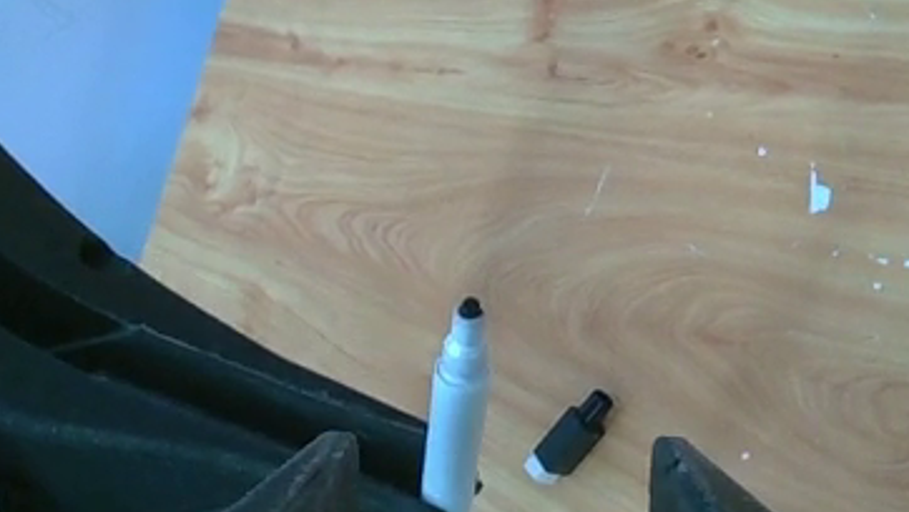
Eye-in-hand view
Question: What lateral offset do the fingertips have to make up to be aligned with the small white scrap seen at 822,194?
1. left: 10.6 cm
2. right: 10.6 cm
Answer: 2

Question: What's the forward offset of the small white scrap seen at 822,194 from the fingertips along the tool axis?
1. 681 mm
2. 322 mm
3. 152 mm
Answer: 3

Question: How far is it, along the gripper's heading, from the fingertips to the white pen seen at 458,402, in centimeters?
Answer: 1.0 cm.

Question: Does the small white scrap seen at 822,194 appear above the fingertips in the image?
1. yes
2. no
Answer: 1

